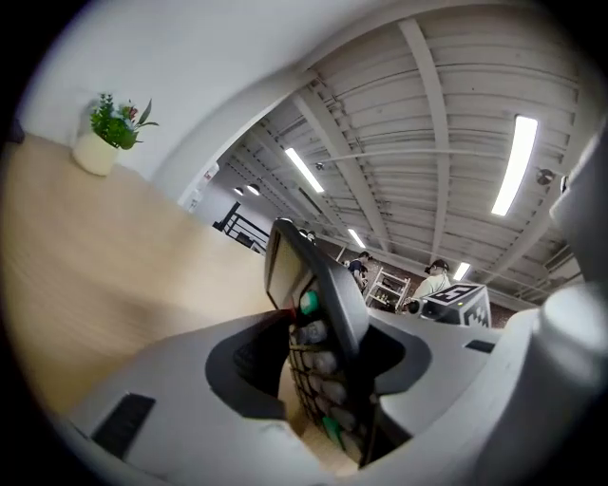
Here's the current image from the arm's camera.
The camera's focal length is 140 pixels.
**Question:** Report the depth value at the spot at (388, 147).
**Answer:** It's roughly 1.89 meters from the lens.

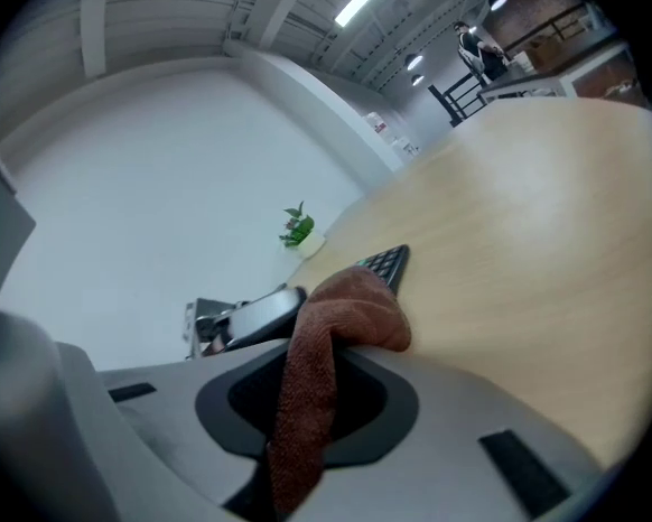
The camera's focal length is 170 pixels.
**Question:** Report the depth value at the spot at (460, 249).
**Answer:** It's roughly 0.16 meters from the lens.

